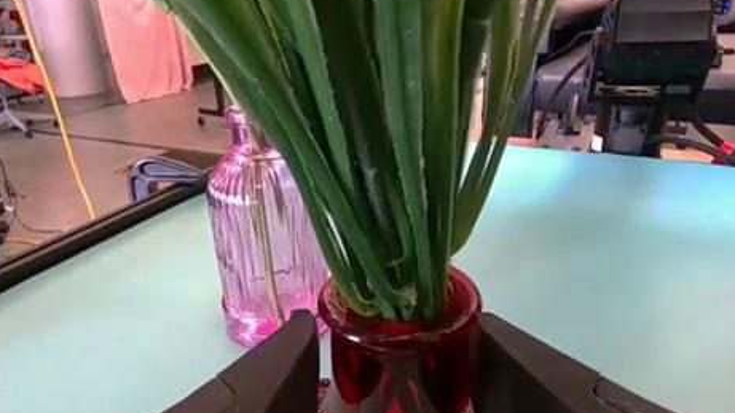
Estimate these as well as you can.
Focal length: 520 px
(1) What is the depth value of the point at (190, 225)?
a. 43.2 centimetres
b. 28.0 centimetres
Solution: a.
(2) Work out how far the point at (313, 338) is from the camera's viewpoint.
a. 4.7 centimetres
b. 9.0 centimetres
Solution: b.
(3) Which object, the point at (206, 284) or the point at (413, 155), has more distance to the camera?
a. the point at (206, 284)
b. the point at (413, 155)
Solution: a.
